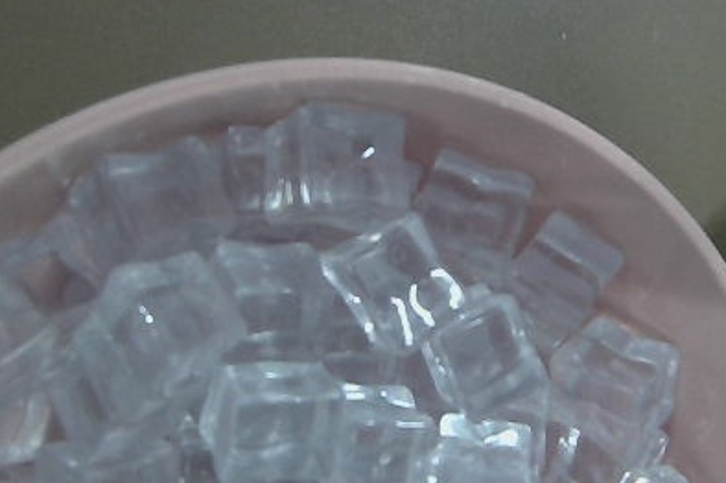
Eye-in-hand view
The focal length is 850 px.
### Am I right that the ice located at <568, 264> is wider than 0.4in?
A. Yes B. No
A

